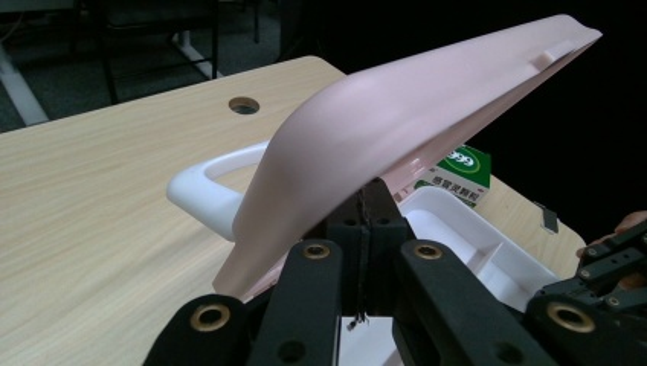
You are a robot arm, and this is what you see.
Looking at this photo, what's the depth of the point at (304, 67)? Approximately 0.660 m.
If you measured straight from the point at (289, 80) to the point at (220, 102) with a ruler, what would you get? Approximately 0.151 m.
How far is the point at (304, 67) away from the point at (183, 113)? Approximately 0.273 m.
